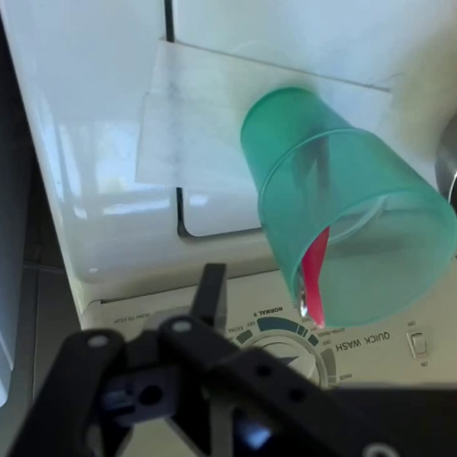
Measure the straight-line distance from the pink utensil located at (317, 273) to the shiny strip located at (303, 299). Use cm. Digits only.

1.7

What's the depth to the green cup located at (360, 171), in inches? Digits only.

8.4

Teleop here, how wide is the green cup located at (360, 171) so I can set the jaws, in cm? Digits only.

8.2

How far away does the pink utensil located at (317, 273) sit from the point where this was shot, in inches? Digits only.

8.6

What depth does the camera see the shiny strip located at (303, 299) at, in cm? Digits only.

20.6

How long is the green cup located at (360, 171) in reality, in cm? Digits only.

15.2

